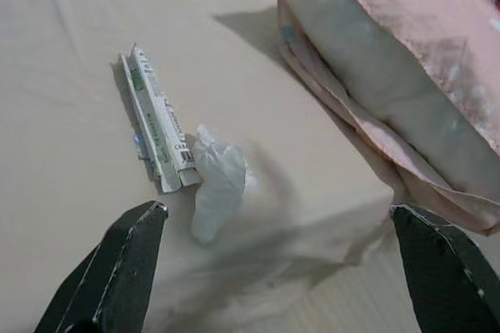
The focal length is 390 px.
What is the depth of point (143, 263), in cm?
9.5
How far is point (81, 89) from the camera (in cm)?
34.5
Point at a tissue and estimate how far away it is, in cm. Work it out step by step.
Position in the image: (217, 179)
Edge pixels: (201, 185), (247, 185)
Size in pixels = 247 - 201 = 46 px
Real size: about 4.0 cm
Distance from the camera = focal length * real size / size in pixels = 390 * 4.0 / 46 = 33.9 cm
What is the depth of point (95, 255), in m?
0.08
